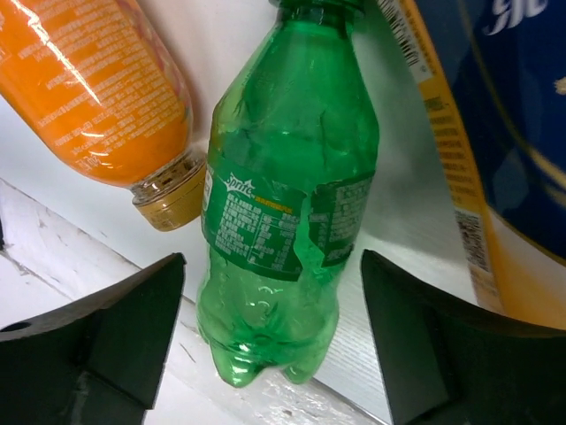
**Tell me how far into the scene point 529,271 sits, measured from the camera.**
about 0.088 m

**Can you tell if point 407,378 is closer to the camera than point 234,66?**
yes

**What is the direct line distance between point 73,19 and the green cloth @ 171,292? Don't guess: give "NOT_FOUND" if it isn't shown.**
NOT_FOUND

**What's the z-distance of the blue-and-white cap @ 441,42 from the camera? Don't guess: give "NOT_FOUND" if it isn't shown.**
NOT_FOUND

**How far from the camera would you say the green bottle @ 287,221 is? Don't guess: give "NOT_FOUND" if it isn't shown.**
about 0.118 m

